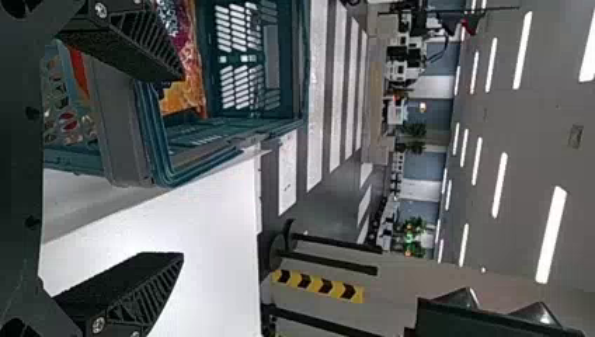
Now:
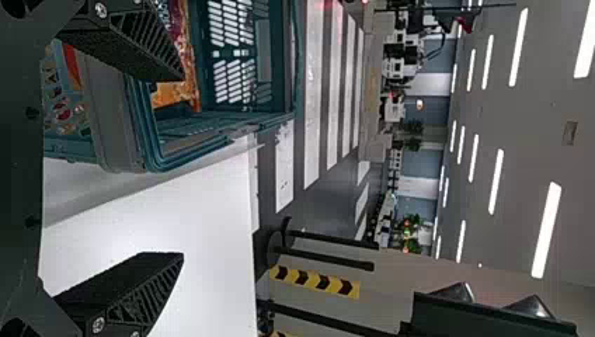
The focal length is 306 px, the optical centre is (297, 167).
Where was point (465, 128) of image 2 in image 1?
[468, 131]
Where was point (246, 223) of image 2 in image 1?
[250, 227]
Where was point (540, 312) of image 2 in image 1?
[546, 319]
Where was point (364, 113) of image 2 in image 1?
[366, 115]
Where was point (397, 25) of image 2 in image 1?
[401, 28]
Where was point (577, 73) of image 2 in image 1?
[582, 77]
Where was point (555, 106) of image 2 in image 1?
[559, 109]
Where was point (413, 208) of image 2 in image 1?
[415, 211]
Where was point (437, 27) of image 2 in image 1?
[440, 30]
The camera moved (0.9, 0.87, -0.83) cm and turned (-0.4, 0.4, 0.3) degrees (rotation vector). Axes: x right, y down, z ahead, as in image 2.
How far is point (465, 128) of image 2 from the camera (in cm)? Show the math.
Same point in image 1: (468, 131)
Lens distortion: small
With the camera's turn undone = (468, 131) rotated by (0.4, -0.4, -0.3) degrees = (465, 128)
Shift in x = 465 - 465 = 0 px, too small to triangulate
Depth: about 949.7 cm
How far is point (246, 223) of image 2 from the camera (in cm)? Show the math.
Same point in image 1: (250, 227)
Lens distortion: small
With the camera's turn undone = (250, 227) rotated by (0.4, -0.4, -0.3) degrees = (248, 225)
Shift in x = 248 - 246 = 2 px, too small to triangulate
Depth: about 67.5 cm
